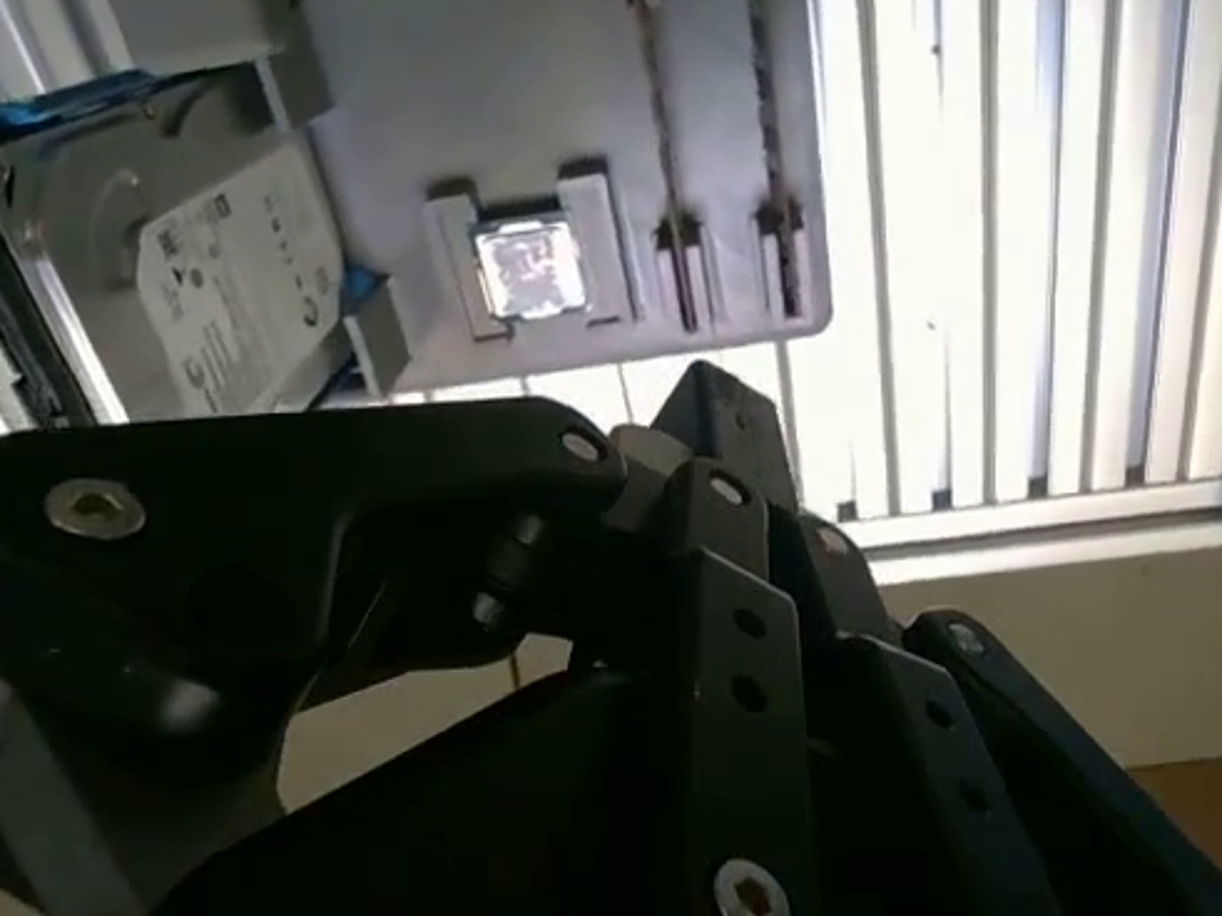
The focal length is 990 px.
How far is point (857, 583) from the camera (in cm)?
11.9
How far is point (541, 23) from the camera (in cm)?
31.6
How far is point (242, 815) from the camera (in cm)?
6.9
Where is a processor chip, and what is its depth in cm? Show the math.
Pixel: (528, 260)
Opposite edges: (521, 219), (540, 319)
Apparent size = sqrt((540 - 521)**2 + (319 - 219)**2) = 102 px
Physical size ~ 3.6 cm
Depth = focal length * physical size / apparent size = 990 * 3.6 / 102 = 34.9 cm
